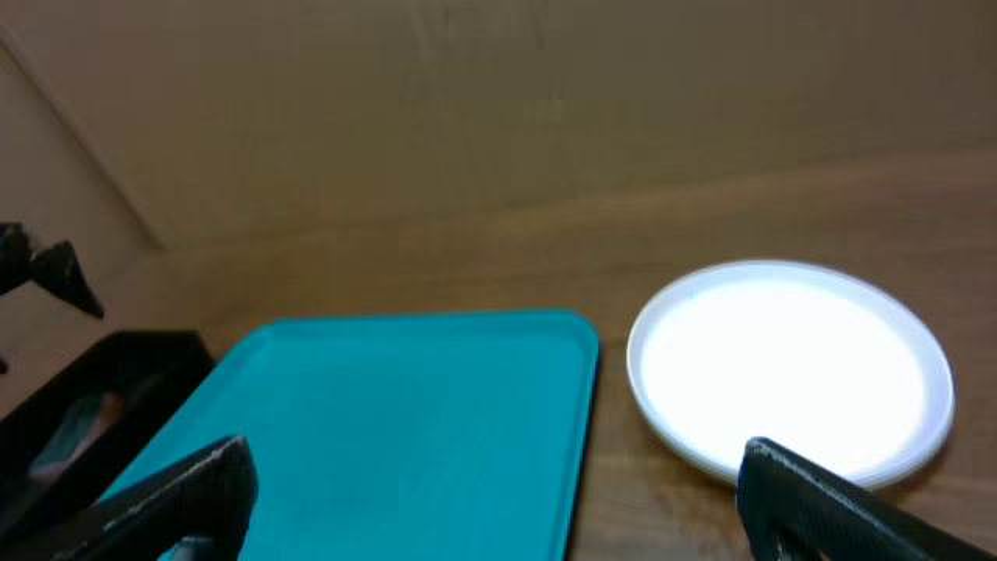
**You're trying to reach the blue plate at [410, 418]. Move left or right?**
left

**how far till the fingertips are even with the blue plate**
about 265 mm

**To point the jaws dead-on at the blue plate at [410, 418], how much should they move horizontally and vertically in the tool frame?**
left by 72 mm; down by 212 mm

